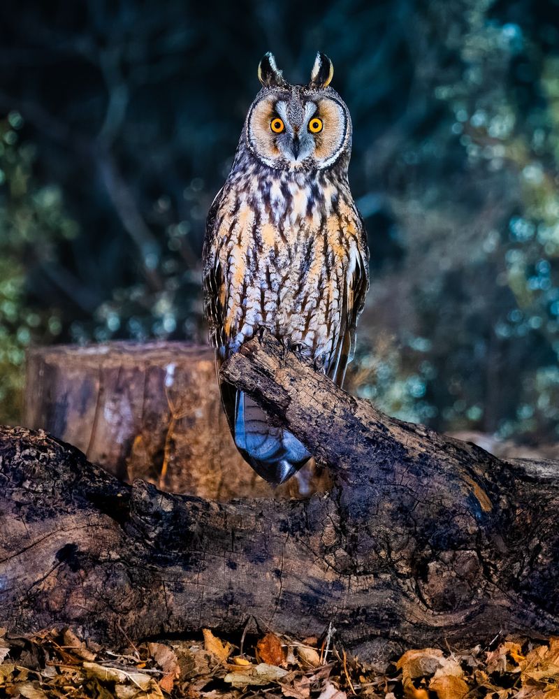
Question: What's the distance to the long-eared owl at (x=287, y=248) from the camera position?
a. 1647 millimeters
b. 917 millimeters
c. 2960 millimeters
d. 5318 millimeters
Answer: b.

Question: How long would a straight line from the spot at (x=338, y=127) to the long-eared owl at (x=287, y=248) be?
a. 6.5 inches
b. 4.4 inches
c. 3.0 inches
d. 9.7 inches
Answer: b.

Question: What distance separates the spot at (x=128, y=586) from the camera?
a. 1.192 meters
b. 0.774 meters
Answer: b.

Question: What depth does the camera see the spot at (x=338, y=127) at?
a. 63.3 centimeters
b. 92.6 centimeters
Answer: b.

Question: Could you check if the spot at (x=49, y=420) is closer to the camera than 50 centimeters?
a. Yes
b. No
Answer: b.

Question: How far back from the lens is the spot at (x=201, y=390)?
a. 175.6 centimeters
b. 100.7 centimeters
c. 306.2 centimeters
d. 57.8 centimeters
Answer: b.

